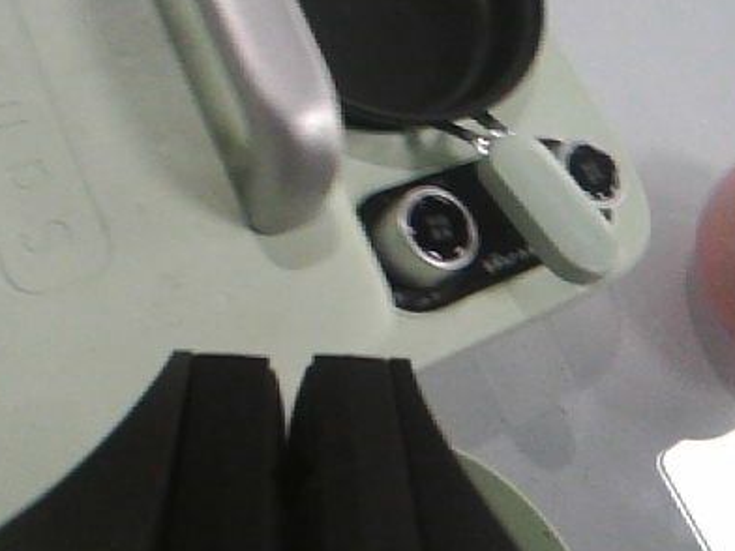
> Could you work out the distance between the spot at pixel <240, 169> and the spot at pixel <32, 15>, in cm?
7.4
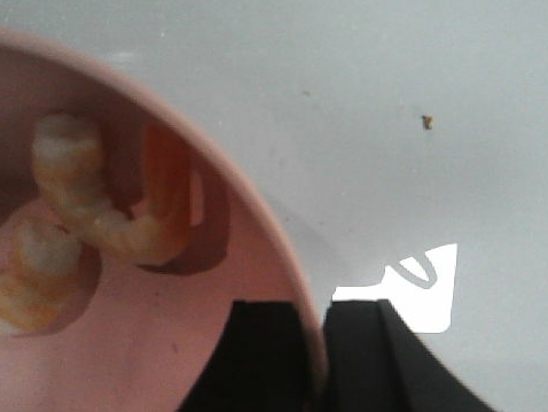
> Could you work out the distance between the spot at pixel <156, 240> and the spot at pixel <130, 217>, in cm?
1.0
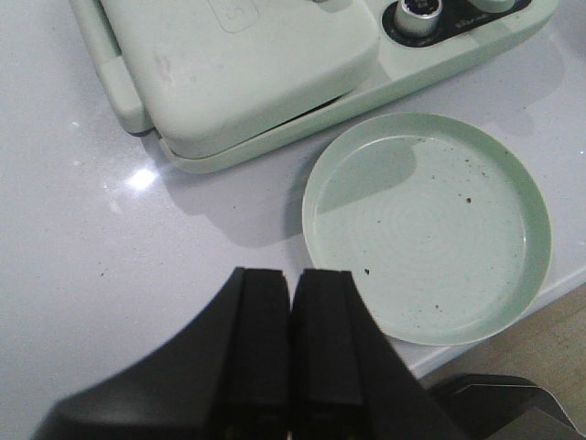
> Could you work out the distance between the spot at pixel <280, 335> and the spot at pixel <72, 271>, in cm?
30.2
